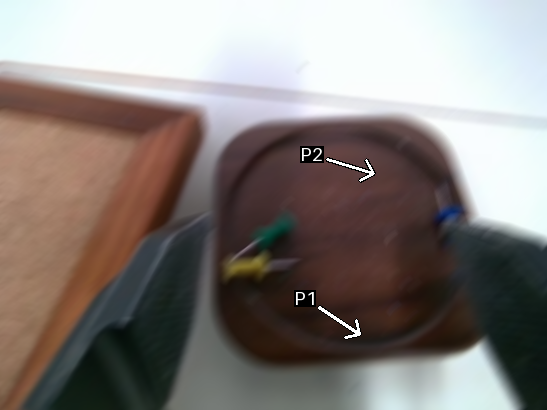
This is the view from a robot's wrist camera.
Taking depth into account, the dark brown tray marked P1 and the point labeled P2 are 63 millimetres apart.
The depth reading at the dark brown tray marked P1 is 105 millimetres.
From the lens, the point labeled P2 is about 136 millimetres away.
